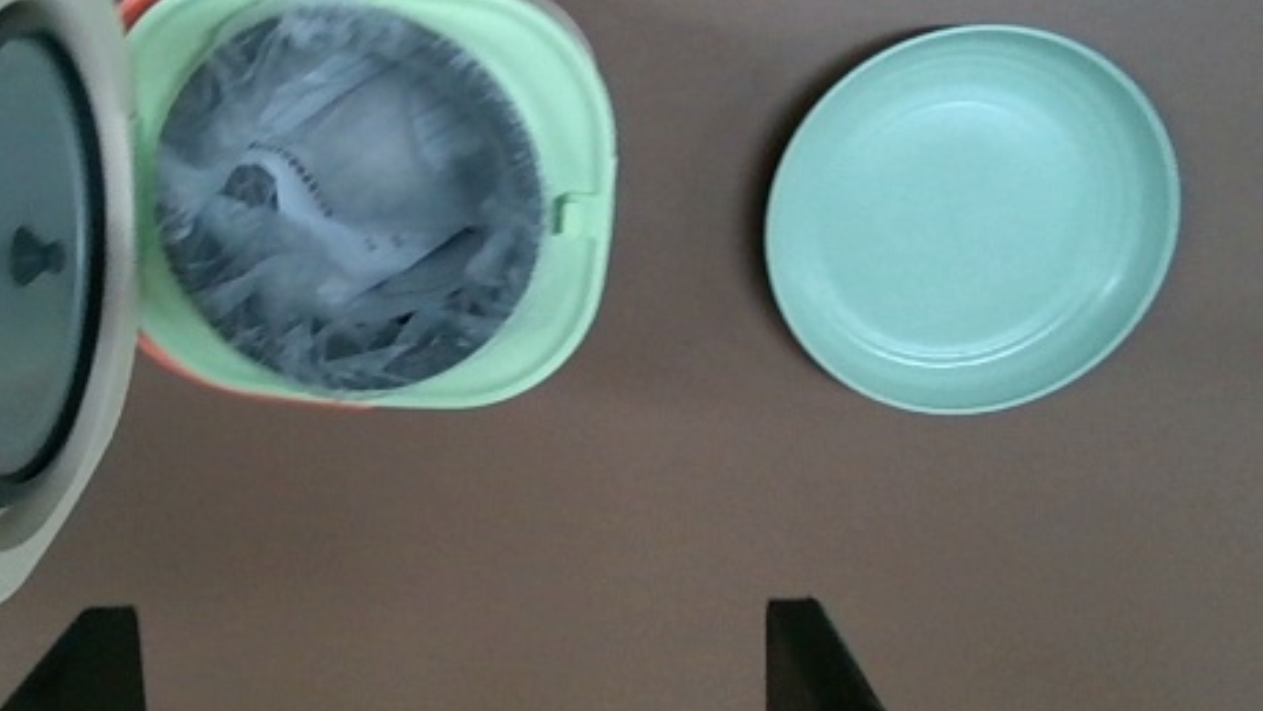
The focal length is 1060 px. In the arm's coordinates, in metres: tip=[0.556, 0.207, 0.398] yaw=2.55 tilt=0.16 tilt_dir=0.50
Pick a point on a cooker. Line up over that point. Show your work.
Cooker: at (566, 144)
Where the gripper would land: (551, 210)
Gap right in the picture ≈ 0.005 m
Gap up in the picture ≈ 0.021 m
Picture right, in the arm's axes = (cos(yaw), sin(yaw)) = (cos(2.55), sin(2.55)) = (-0.830, 0.558)
Picture up, in the arm's axes = (-sin(yaw), cos(yaw)) = (-0.558, -0.830)
Move = gap right × picture right + gap up × picture up = 0.005 × (-0.830, 0.558) + 0.021 × (-0.558, -0.830) = (-0.016, -0.015) m
Target = tip + move = (0.556, 0.207) + (-0.016, -0.015) = (0.540, 0.192) m
Length of the move = √((-0.016)² + (-0.015)²) = 0.022 m
Lined up before the move (within 0.02 m)? 0.022 ≥ 0.02, so no
